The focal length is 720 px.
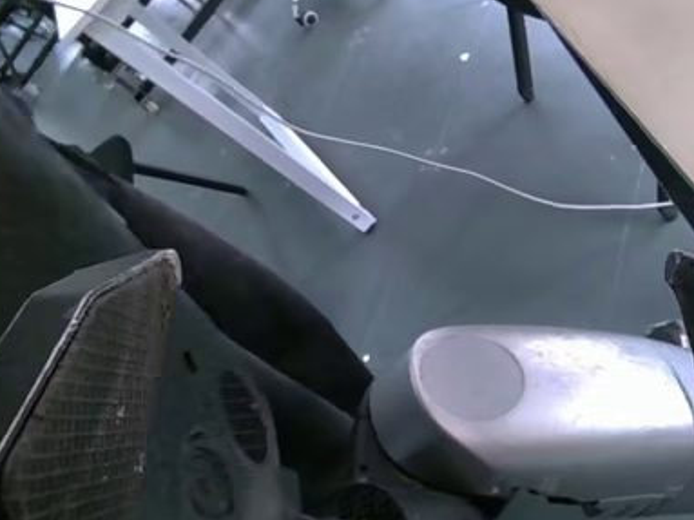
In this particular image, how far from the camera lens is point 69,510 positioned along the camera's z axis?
0.230 feet

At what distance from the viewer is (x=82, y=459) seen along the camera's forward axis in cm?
7.4

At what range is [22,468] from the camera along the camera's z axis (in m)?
0.062

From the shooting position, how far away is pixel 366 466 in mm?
358

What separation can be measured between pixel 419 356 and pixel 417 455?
0.161 feet

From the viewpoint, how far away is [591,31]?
264mm

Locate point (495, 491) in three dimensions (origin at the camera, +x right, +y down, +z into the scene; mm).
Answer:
(72, 112, 347)

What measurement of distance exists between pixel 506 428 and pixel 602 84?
0.168m

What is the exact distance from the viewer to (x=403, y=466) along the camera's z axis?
13.86 inches

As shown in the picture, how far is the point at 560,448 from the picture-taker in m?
0.344

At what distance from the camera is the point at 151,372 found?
0.317ft

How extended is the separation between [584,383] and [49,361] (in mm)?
329

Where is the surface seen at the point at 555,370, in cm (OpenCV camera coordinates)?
(10.6, 5.6, 36.2)

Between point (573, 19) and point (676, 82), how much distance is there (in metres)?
0.062

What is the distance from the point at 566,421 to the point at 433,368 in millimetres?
68

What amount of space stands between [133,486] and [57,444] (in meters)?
0.022

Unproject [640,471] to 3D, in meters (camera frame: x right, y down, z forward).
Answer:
(0.147, 0.106, 0.356)

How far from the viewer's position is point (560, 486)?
0.351 metres
